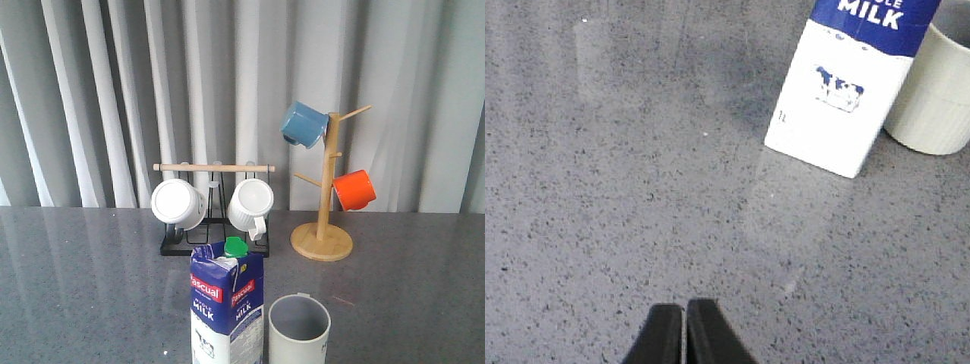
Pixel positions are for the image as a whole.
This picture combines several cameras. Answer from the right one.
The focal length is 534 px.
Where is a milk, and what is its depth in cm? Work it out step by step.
Pixel: (859, 70)
Opposite edges: (805, 27), (905, 74)
Size in pixels = √((905 - 805)² + (74 - 27)²) = 110 px
True size ≈ 7.1 cm
Distance from the camera = focal length × true size / size in pixels = 534 × 7.1 / 110 = 34.5 cm
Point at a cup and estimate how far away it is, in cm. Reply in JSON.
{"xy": [962, 73], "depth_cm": 38.0}
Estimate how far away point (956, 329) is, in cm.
33.3
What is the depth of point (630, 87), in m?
0.448
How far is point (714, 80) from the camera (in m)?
0.471
